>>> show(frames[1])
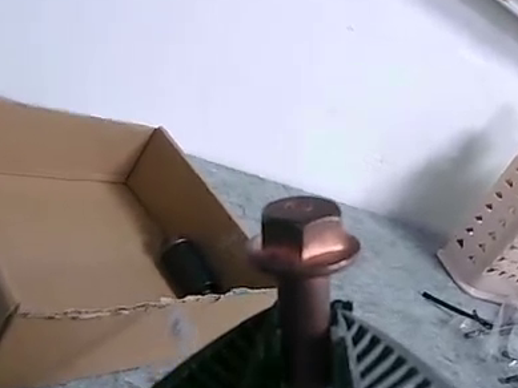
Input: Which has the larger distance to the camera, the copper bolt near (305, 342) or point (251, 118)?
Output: point (251, 118)
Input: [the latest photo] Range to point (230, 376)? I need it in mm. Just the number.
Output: 110
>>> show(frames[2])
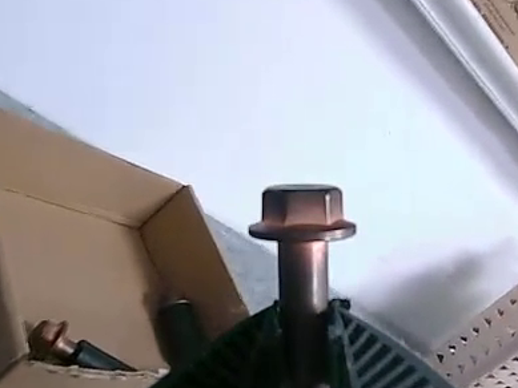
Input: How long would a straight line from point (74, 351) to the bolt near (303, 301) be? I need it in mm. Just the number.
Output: 180
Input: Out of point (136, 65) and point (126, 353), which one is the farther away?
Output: point (136, 65)
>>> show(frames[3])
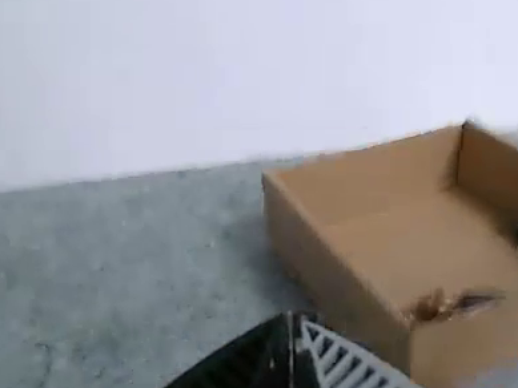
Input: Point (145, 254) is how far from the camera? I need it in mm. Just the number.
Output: 377
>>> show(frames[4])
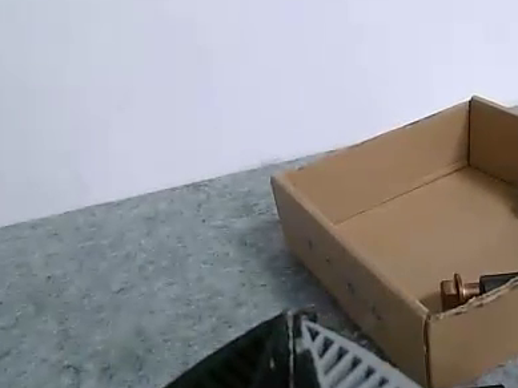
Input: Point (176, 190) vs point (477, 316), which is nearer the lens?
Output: point (477, 316)
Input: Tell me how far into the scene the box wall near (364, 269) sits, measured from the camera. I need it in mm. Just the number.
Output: 261
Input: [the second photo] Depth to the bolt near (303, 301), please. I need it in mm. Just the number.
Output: 128
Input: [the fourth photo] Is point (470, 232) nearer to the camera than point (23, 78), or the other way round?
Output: point (470, 232)
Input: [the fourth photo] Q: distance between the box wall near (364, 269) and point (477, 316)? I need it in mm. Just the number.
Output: 53
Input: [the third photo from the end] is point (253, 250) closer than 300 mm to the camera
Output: nope
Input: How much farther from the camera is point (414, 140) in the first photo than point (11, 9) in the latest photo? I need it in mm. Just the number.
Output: 187
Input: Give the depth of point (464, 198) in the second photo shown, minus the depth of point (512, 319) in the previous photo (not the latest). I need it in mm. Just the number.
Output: 330
